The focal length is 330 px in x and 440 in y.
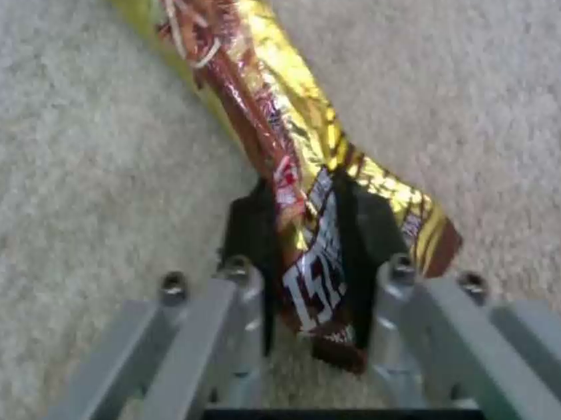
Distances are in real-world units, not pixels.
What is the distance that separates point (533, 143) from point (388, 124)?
58 millimetres

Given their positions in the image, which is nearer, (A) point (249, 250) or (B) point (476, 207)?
(A) point (249, 250)

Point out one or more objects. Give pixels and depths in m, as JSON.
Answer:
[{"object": "wrapper", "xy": [271, 126], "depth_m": 0.113}]

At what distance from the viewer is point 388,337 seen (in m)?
0.087

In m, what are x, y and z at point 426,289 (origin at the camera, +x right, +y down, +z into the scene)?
(0.034, 0.014, 0.076)

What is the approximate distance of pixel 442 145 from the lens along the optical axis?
13.1 centimetres

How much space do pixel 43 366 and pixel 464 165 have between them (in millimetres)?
172

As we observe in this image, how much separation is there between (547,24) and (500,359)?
137mm

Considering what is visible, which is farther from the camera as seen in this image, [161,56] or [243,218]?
[161,56]

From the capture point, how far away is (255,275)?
86 millimetres

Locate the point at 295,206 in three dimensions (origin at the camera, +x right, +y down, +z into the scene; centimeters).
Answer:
(0.5, -0.1, 11.0)

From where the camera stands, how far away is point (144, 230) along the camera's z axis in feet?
0.413

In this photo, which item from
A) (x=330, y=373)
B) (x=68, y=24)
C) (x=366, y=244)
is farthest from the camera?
(x=68, y=24)

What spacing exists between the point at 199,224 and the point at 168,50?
0.056m

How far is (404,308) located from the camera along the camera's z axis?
83mm

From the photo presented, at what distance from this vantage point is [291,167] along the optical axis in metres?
0.112

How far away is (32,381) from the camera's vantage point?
117mm

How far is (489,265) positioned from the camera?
124mm
